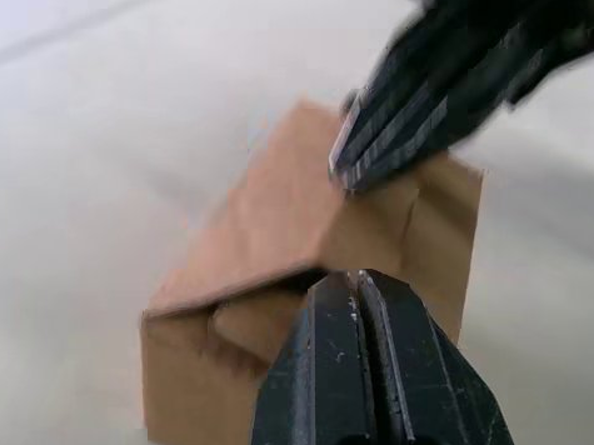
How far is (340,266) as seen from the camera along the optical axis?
0.359 feet

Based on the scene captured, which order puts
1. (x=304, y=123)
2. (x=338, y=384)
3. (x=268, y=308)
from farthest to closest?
(x=304, y=123) → (x=268, y=308) → (x=338, y=384)

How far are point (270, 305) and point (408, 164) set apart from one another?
4.7 centimetres

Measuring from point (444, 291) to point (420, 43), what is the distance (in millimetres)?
65

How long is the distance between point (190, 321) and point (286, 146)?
66mm

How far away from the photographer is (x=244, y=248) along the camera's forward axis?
0.376 ft

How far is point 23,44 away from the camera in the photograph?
0.819 ft

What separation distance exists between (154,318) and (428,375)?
65mm

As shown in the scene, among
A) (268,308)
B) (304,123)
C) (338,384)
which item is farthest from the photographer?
(304,123)

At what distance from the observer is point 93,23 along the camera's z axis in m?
0.276

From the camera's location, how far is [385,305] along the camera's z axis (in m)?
0.073

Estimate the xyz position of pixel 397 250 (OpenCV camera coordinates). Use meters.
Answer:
(0.024, 0.007, 0.120)

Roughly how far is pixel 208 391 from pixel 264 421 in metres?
0.062

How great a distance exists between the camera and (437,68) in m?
0.129

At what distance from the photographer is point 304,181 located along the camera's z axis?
13.4 centimetres

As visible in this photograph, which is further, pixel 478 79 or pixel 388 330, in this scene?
pixel 478 79

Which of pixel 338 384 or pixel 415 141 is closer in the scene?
pixel 338 384

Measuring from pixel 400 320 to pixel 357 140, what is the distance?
6.4 centimetres

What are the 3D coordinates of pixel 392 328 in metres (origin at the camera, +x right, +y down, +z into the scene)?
(0.013, 0.015, 0.068)

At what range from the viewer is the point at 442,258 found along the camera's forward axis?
126mm

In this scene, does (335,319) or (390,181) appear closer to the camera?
(335,319)

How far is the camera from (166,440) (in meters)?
0.137

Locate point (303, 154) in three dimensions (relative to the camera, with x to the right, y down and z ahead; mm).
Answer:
(2, -20, 145)
